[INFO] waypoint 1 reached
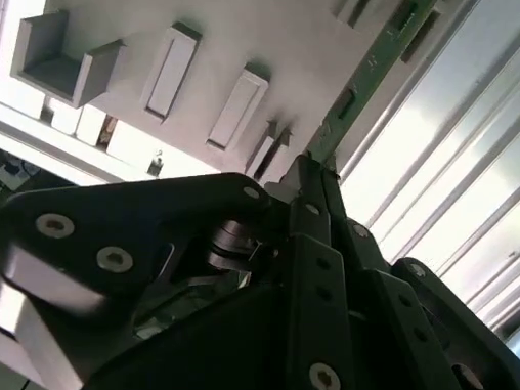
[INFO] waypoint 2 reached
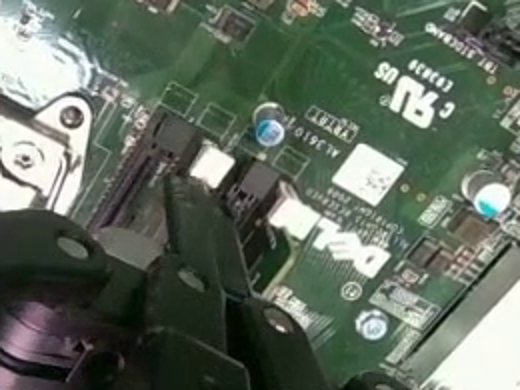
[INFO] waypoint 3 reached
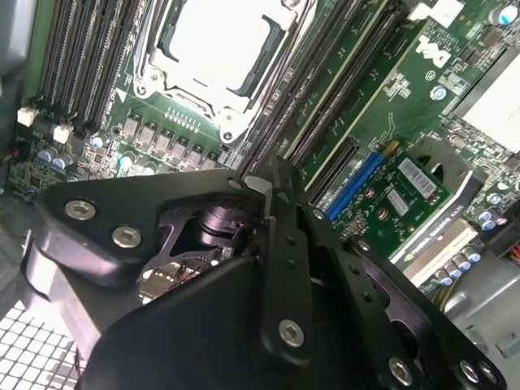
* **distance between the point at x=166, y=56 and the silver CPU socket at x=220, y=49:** 30 millimetres
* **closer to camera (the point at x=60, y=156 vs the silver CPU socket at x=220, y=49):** the silver CPU socket at x=220, y=49
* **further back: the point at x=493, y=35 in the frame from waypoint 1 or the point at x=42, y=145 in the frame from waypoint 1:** the point at x=42, y=145 in the frame from waypoint 1
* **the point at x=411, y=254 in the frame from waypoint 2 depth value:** 202 millimetres
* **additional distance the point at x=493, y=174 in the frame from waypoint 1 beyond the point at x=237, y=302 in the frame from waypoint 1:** 194 millimetres
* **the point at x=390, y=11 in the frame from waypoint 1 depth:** 227 millimetres
